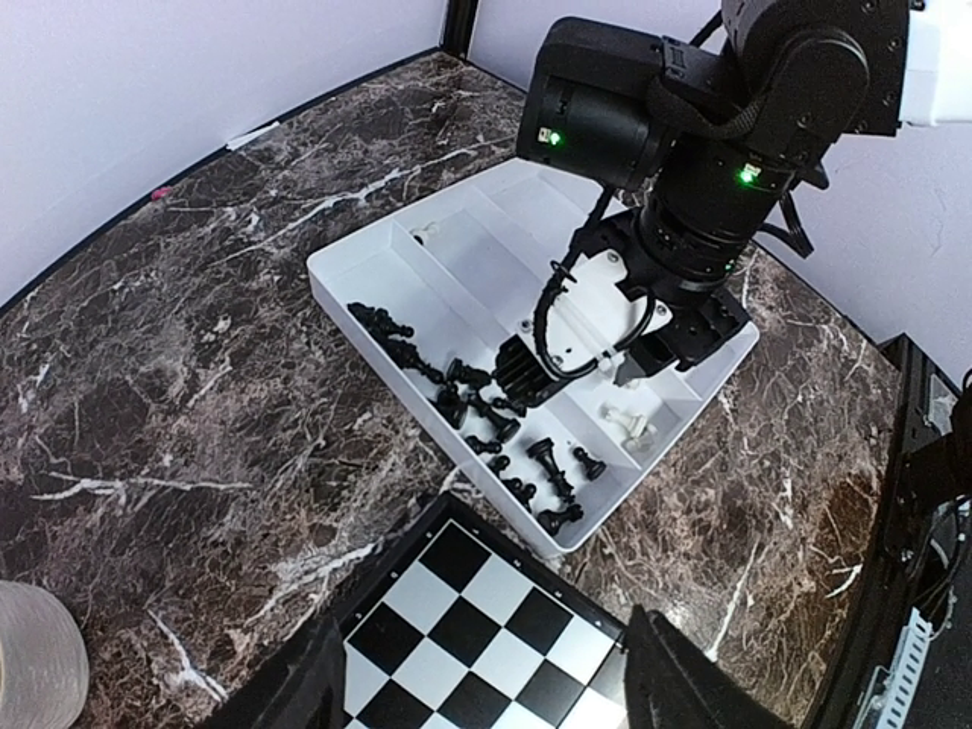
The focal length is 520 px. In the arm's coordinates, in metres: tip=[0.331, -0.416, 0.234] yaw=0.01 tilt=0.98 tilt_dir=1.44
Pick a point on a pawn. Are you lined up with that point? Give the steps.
Pawn: at (552, 520)
Going straight down, the gripper lands at: (414, 648)
Offset right in the picture ≈ 0.087 m
Offset up in the picture ≈ 0.081 m
Picture right, in the arm's axes = (cos(yaw), sin(yaw)) = (cos(0.01), sin(0.01)) = (1.000, 0.010)
Picture up, in the arm's axes = (-sin(yaw), cos(yaw)) = (-0.010, 1.000)
Move = offset right · picture right + offset up · picture up = 0.087 · (1.000, 0.010) + 0.081 · (-0.010, 1.000) = (0.086, 0.082) m
New position = tip + move = (0.331, -0.416) + (0.086, 0.082) = (0.417, -0.334) m
Length of the move = √(0.086² + 0.082²) = 0.119 m
Lined up (within 0.02 m)? 0.119 ≥ 0.02, so no
